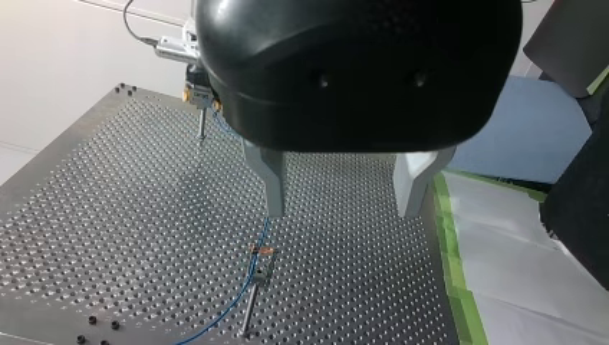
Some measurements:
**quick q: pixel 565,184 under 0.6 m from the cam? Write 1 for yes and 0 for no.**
0

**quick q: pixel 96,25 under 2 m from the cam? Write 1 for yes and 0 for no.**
1

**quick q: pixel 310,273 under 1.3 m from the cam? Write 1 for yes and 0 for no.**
1

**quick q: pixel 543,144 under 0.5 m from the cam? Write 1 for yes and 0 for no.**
0

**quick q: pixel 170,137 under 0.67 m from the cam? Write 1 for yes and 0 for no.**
0

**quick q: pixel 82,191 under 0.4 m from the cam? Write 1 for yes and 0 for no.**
0

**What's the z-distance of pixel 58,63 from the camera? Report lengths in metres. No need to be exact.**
1.58 m

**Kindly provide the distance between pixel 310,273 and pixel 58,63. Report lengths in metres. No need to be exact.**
1.37 m

